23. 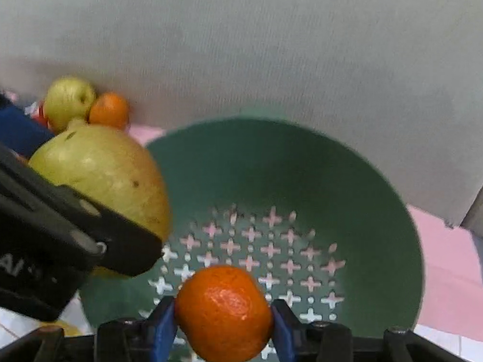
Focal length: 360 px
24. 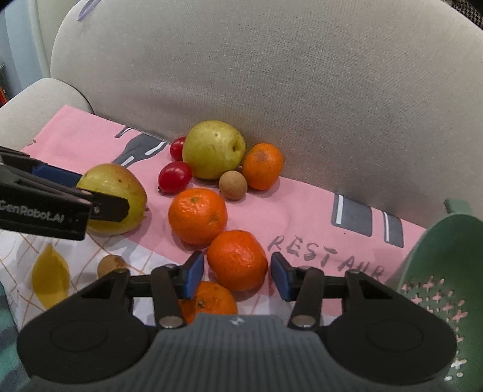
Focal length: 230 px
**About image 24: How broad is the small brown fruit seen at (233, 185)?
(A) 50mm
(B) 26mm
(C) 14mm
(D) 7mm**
B

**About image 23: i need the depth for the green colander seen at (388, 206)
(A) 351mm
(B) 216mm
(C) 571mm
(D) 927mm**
B

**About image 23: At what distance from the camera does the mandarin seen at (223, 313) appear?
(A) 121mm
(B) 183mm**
A

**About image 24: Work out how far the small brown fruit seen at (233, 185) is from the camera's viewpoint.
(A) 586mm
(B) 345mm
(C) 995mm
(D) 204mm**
D

